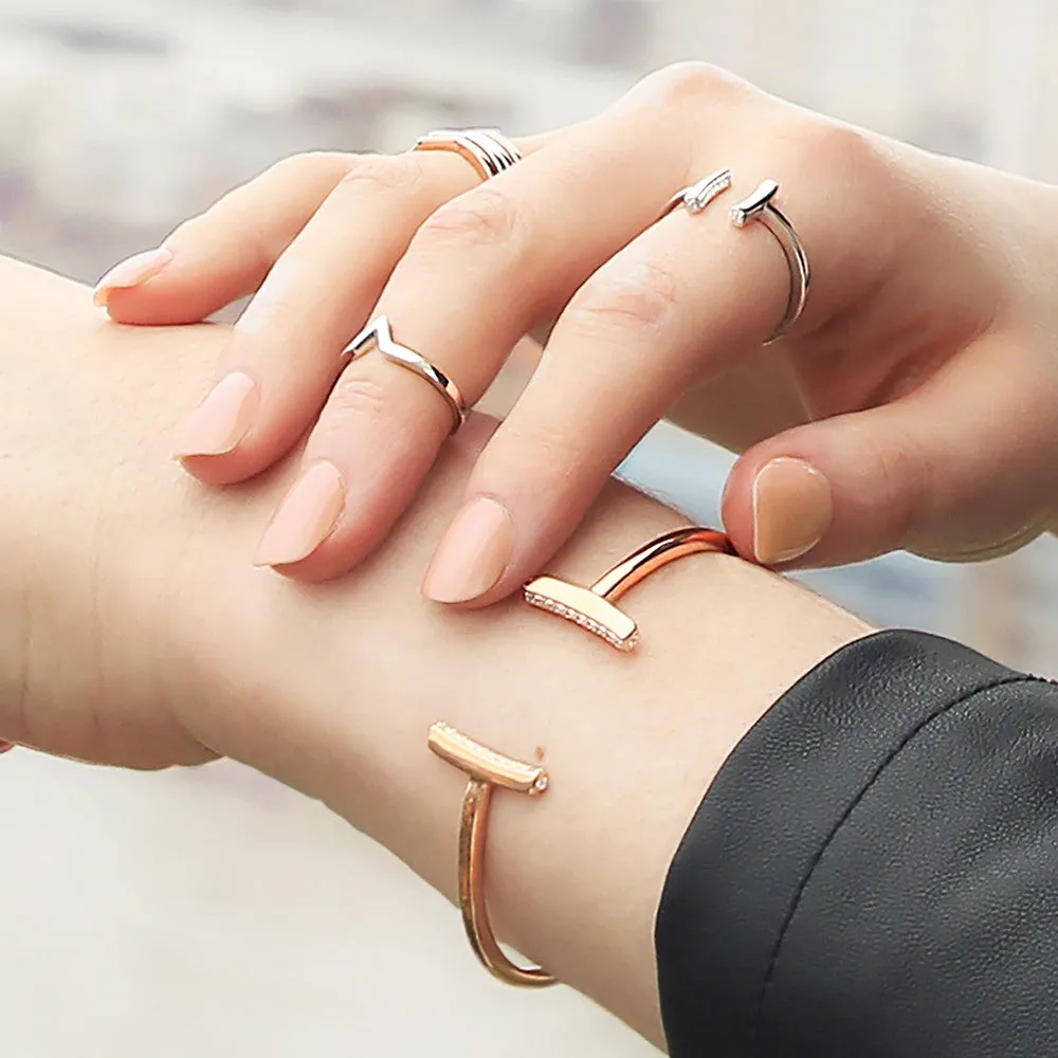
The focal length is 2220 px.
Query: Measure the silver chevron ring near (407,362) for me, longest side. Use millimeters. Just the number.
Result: 16
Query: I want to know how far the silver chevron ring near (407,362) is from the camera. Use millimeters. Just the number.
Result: 277
